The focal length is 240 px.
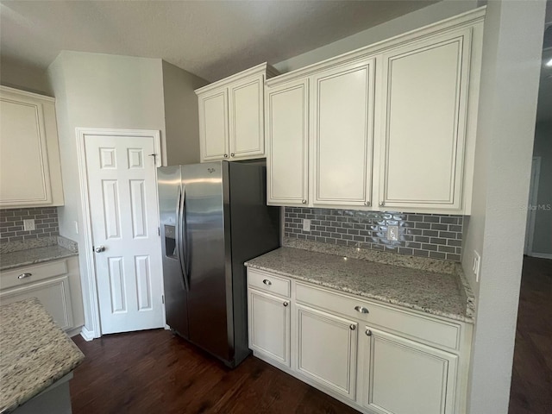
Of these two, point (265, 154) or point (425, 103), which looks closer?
point (425, 103)

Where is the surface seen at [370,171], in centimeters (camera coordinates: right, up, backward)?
(64, 24, -161)

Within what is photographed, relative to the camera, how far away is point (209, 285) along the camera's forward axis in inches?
76.7

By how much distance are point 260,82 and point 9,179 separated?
246cm

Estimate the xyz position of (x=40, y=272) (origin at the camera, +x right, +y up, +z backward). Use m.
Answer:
(-2.16, -0.61, -2.17)

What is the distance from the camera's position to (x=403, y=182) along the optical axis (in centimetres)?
150

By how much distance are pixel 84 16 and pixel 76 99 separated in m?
0.74

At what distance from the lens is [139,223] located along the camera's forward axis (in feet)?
7.86

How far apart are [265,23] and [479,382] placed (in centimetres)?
250

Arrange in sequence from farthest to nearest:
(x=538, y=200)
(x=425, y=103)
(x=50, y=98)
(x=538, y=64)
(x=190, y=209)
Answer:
(x=538, y=200) → (x=50, y=98) → (x=190, y=209) → (x=425, y=103) → (x=538, y=64)

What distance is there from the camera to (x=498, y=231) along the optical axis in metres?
0.96

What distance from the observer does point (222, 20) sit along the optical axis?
1.74 meters

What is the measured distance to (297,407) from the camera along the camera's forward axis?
1614 mm

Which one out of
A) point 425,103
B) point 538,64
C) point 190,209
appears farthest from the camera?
point 190,209

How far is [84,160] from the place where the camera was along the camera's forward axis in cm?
219

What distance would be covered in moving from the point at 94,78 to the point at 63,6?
26.2 inches

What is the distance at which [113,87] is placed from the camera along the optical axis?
2.23 metres

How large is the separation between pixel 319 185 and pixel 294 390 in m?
1.54

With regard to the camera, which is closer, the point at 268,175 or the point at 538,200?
the point at 268,175

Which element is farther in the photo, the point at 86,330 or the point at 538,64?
the point at 86,330

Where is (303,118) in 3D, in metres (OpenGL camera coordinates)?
(0.21, 0.70, -1.86)

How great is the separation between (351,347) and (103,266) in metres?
2.34

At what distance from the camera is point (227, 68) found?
2.49 m
